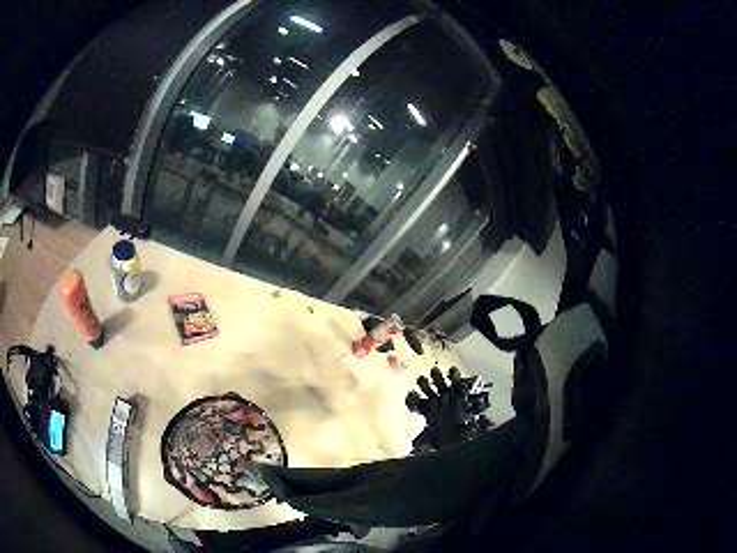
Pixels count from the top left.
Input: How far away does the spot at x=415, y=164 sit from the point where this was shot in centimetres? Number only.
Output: 96.7
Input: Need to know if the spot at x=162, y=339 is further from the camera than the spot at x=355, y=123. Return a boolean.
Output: false
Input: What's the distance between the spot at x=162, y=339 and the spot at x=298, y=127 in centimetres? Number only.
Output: 101.8
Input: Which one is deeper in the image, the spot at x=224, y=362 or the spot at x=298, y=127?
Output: spot at x=298, y=127
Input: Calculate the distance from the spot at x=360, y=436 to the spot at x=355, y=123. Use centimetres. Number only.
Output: 141.6
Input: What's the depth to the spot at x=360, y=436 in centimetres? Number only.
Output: 47.2
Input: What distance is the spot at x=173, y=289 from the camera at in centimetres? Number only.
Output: 41.3
